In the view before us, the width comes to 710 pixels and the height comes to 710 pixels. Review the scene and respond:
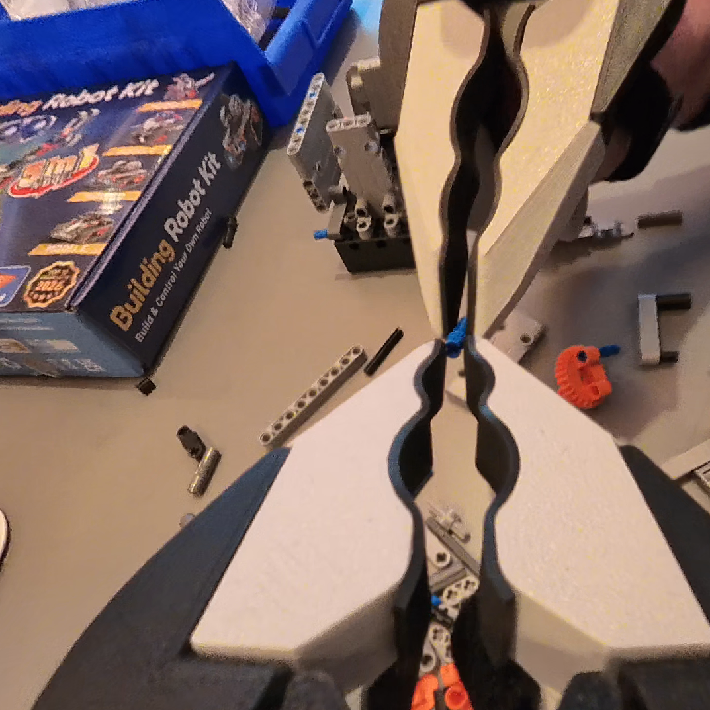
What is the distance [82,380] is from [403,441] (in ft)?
1.06

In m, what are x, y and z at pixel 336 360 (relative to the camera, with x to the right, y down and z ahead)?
(-0.007, 0.005, 0.303)

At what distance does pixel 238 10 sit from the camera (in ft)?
1.61

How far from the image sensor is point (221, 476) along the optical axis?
0.937 feet

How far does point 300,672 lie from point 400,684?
6.19 inches

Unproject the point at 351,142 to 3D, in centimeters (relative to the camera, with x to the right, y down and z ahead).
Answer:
(0.1, -10.4, 28.2)

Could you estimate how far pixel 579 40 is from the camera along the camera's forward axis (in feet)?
0.46

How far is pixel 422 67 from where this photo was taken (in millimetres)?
168

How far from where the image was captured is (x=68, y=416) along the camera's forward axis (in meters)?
0.35

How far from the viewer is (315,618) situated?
0.07 meters

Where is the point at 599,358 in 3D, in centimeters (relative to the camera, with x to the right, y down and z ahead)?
(11.5, 0.2, 23.5)

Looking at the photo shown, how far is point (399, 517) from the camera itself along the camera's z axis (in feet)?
0.26

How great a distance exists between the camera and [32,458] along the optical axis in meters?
0.34

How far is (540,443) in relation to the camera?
90mm

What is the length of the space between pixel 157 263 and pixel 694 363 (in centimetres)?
30.3

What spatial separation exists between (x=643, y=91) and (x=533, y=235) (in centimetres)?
5.3
